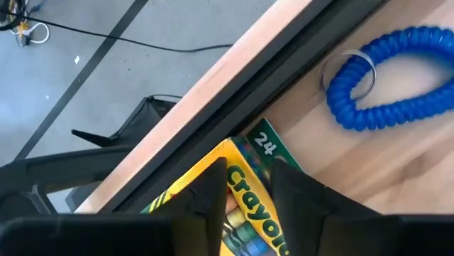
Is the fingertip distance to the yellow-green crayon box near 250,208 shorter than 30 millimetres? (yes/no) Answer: Yes
